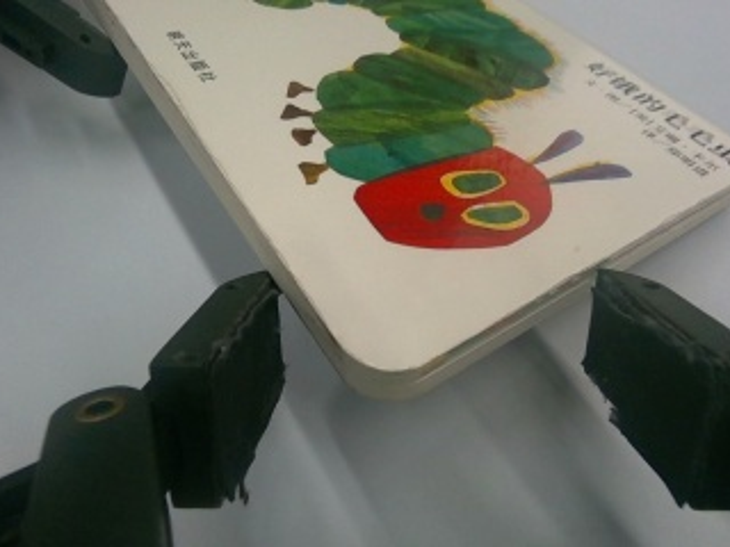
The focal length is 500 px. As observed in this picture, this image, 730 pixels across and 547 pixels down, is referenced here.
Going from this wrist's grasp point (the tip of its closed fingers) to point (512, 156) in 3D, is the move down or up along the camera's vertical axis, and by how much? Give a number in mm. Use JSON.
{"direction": "up", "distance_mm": 34}

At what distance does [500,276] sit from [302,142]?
0.180 ft

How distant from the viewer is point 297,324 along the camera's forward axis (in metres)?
0.114

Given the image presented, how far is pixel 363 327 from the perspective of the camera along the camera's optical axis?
0.083 metres

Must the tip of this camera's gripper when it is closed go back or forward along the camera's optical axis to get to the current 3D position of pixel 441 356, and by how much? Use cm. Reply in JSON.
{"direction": "back", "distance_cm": 3.0}

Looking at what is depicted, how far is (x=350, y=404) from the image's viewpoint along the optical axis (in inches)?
4.58

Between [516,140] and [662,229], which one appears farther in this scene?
[516,140]

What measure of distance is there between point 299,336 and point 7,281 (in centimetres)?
9.7

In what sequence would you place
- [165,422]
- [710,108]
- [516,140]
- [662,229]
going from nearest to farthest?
1. [165,422]
2. [662,229]
3. [516,140]
4. [710,108]

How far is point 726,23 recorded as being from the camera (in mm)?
172

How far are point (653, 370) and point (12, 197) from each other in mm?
194

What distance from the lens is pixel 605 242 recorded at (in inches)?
3.75

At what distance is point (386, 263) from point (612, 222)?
1.88 inches

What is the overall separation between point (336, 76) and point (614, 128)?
0.077 metres

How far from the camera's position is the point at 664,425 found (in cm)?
7.0

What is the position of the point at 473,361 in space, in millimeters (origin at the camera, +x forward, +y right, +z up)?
(88, 20, -16)

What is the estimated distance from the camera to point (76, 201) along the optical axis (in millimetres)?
166

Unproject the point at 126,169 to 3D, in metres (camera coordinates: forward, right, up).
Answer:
(0.171, -0.080, 0.035)

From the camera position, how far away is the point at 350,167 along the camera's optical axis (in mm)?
108

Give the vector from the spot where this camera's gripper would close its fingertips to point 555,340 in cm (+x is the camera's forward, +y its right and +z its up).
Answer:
(0.5, 3.1, -1.0)

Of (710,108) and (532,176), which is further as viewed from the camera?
(710,108)

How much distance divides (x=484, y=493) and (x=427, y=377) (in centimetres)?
3.7

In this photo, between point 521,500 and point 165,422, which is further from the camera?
point 521,500

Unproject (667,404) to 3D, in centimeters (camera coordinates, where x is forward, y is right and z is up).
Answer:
(7.0, 4.4, -1.9)

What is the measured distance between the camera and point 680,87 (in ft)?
0.516

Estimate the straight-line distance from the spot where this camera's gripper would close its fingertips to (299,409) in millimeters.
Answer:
40

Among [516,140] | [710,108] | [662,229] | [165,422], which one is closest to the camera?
[165,422]
